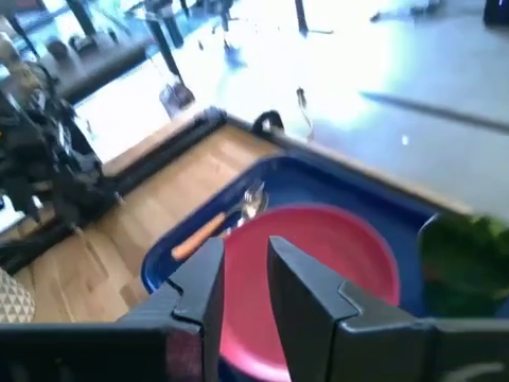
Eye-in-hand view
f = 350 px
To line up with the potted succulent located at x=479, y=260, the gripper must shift right.
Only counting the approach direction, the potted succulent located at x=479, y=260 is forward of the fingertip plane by 207 mm.
